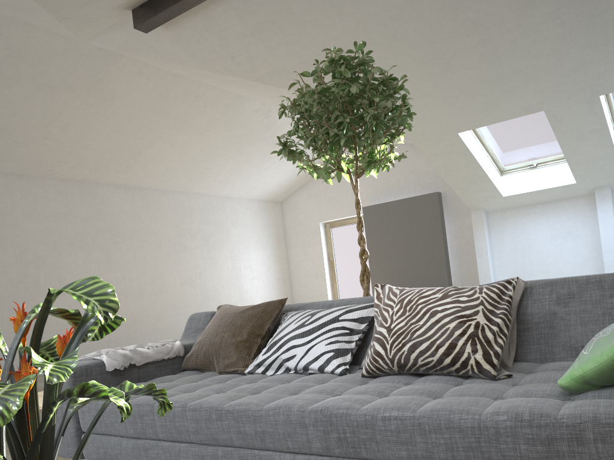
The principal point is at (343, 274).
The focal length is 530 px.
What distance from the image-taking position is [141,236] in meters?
8.86

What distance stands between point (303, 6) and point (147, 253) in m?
5.32

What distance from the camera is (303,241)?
38.7 ft

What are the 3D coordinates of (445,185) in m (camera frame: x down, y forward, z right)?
(-1.65, 9.95, 1.91)

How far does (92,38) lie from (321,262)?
666 cm

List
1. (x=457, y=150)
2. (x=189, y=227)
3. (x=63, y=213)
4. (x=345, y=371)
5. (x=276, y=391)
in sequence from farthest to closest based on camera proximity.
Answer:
1. (x=189, y=227)
2. (x=63, y=213)
3. (x=457, y=150)
4. (x=345, y=371)
5. (x=276, y=391)

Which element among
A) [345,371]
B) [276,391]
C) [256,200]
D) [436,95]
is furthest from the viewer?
[256,200]

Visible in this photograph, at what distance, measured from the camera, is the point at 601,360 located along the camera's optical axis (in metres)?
1.30

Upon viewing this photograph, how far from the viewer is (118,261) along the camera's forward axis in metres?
8.45

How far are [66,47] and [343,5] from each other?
308 centimetres

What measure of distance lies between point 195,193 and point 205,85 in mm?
3017

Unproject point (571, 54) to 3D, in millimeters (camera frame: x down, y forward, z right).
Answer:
(-2191, 5310, 2268)

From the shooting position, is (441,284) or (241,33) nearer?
(241,33)

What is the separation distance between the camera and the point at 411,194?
1033cm

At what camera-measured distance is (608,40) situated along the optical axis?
16.7 feet

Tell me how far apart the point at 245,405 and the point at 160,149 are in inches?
289

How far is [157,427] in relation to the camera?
1939 millimetres

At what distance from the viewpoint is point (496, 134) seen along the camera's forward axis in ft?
24.0

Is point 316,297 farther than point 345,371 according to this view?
Yes

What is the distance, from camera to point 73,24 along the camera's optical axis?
503cm

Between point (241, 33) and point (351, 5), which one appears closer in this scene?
point (351, 5)

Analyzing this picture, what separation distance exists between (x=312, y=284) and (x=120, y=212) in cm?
445

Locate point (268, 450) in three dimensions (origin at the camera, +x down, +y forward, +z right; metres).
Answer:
(0.56, 1.68, -0.24)
